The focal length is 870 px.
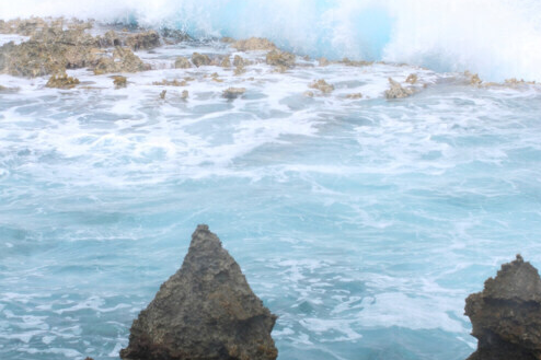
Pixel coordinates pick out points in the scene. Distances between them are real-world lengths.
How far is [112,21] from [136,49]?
2708 millimetres

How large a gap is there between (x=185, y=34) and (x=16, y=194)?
812 cm

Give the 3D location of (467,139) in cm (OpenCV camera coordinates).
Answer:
(217, -46, 975)

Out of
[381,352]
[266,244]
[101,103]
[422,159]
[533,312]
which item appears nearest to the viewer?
[533,312]

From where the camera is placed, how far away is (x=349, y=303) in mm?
6121

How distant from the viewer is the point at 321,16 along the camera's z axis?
15994 mm

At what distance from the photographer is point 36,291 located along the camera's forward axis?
20.2 ft

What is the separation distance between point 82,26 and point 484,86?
22.6 feet

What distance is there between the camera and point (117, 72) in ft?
40.6

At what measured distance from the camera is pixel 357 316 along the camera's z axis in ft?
19.5

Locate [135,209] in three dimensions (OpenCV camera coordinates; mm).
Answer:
(-1194, 255, 7675)

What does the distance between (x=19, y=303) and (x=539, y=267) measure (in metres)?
3.76

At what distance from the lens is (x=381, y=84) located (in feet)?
39.7

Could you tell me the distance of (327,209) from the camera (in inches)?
306

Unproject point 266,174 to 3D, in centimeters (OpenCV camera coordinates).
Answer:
(-4, -6, 853)

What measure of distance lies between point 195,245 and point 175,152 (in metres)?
5.43

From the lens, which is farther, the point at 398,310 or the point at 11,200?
the point at 11,200

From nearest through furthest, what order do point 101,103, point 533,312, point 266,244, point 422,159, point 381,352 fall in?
point 533,312 → point 381,352 → point 266,244 → point 422,159 → point 101,103

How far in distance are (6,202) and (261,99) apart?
4.26 metres

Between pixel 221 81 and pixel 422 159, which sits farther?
pixel 221 81

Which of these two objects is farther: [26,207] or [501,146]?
[501,146]

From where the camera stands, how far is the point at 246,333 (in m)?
3.62

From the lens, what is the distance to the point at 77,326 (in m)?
5.68
